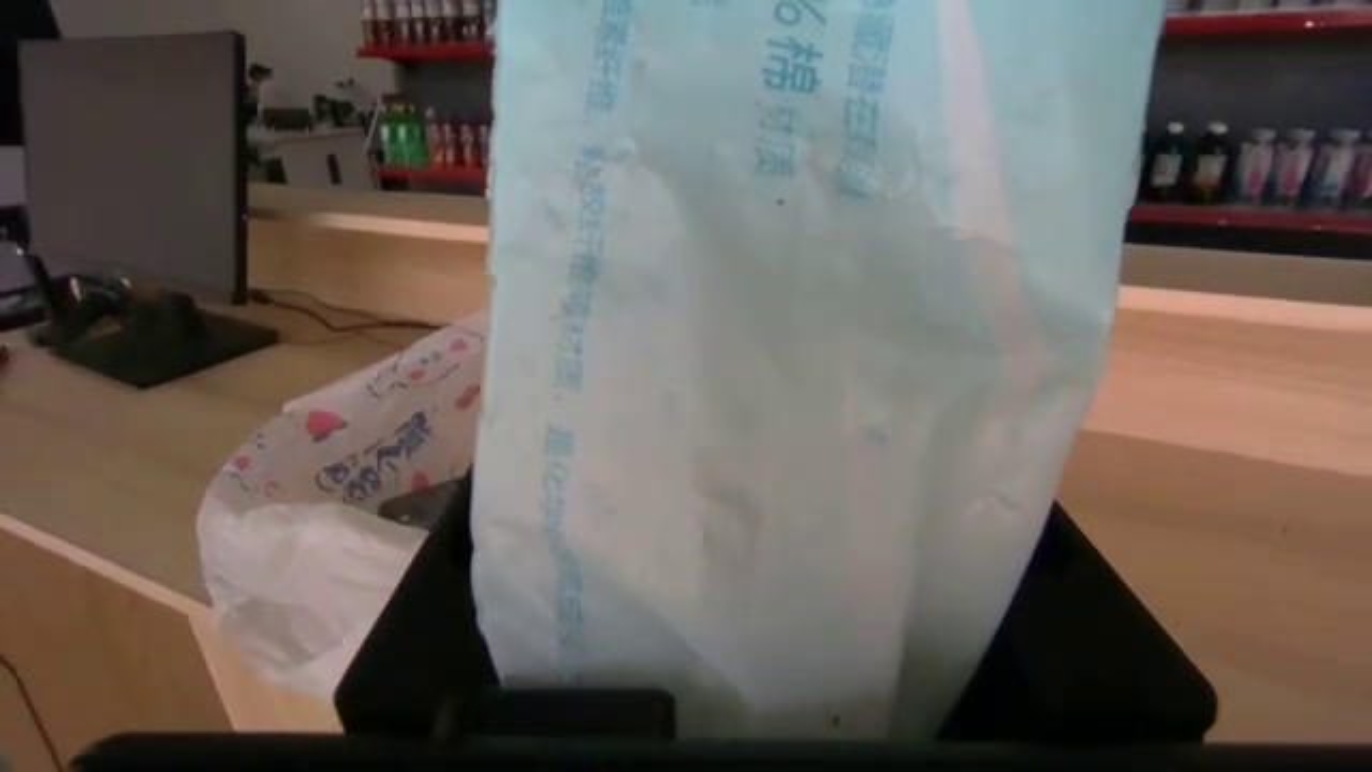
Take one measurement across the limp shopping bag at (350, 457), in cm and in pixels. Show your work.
Physical size ≈ 23.5 cm
Opposite edges: (239, 643), (420, 341)
Apparent size = √((420 - 239)² + (643 - 341)²) = 352 px
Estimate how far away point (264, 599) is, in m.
0.386
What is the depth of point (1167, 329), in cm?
57.8
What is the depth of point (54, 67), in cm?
86.7
